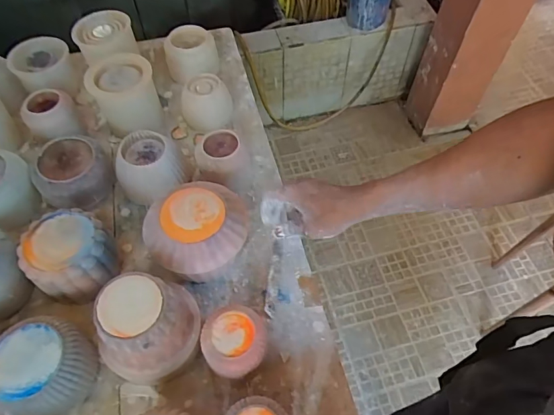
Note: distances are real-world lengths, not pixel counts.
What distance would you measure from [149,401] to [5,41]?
178.6 centimetres

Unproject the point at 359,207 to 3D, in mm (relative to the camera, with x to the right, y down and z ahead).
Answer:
(95, 0, 486)

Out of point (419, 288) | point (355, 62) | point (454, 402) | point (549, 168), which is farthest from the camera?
point (355, 62)

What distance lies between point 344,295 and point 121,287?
984 mm

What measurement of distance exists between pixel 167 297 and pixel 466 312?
3.678 feet

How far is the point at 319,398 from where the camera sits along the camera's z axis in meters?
0.502

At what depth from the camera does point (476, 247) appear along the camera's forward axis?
1.411 m

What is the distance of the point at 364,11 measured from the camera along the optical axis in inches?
55.97

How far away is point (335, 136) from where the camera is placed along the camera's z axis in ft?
5.552

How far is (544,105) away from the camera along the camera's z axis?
383 mm

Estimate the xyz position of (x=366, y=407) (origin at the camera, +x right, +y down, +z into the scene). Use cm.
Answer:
(24.6, 55.4, 116.9)

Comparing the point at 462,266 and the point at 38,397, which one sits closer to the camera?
the point at 38,397

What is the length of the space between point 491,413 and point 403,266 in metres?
1.055

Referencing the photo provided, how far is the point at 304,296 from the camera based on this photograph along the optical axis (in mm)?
578

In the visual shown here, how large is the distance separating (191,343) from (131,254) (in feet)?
0.578

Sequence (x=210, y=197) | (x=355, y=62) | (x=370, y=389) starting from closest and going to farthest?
1. (x=210, y=197)
2. (x=370, y=389)
3. (x=355, y=62)

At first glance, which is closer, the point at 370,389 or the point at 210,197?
the point at 210,197

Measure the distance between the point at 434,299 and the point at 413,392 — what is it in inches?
11.69

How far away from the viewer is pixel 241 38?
139.2 centimetres

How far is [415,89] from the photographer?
5.386ft

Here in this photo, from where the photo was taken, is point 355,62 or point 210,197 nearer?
point 210,197

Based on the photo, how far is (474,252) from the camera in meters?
1.412

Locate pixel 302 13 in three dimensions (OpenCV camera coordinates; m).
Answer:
(0.100, -0.769, 1.672)
